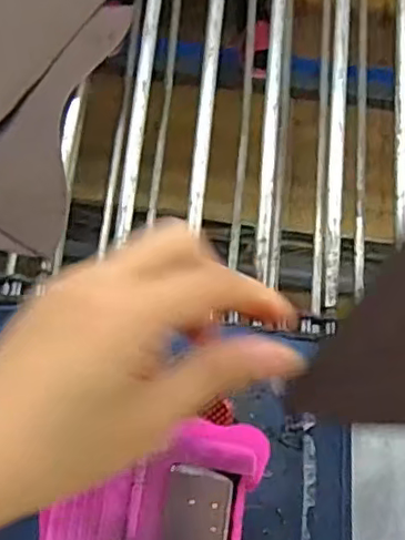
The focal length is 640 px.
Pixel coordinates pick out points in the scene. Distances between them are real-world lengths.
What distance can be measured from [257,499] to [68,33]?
0.433 meters

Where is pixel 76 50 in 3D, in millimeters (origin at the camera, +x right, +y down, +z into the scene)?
(-115, -189, 596)

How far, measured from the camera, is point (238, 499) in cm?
30.8

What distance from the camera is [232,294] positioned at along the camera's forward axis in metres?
0.227

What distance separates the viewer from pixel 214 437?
31.3cm

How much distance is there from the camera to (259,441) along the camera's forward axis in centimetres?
31.7

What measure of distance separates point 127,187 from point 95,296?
35.1 centimetres

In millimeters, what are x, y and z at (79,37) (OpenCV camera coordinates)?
(-113, -202, 602)

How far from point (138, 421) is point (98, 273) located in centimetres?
5.1

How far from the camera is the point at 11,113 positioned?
55.7 centimetres

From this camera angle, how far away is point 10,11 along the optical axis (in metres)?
0.599

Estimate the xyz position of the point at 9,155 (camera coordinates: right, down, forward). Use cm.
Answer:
(-16.1, -9.3, 53.8)

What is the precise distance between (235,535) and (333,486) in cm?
15.9

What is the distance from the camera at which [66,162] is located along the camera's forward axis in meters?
0.544

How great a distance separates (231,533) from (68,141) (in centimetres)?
37.2

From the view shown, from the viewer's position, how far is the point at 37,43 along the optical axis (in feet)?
1.932

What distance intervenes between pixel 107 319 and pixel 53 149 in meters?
0.378

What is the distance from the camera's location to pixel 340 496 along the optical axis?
439 mm
